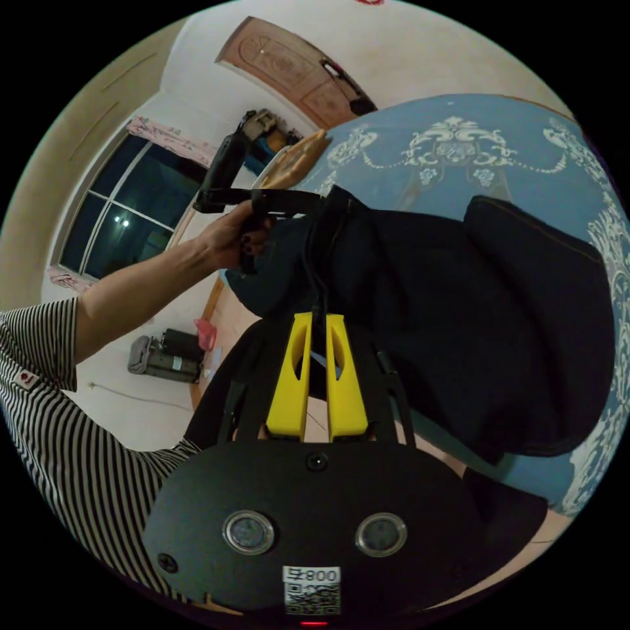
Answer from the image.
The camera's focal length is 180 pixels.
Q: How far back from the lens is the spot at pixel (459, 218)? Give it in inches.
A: 7.5
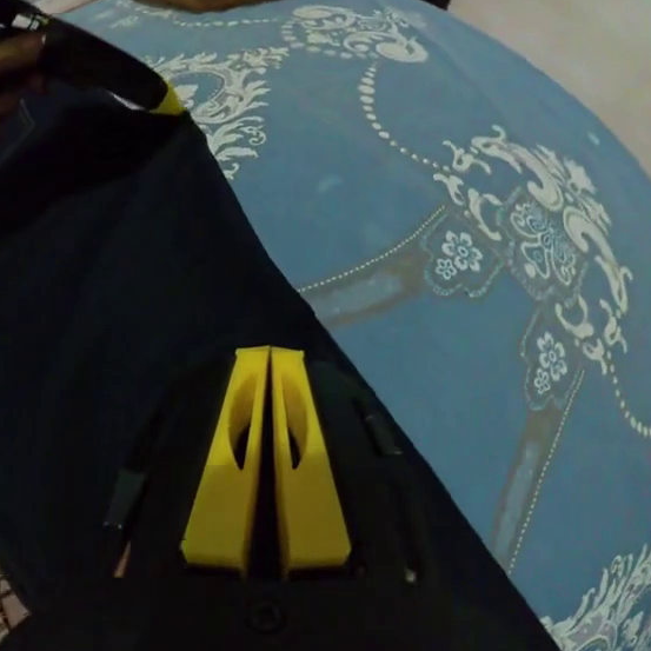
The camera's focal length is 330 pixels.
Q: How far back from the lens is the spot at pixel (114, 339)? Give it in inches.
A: 6.3
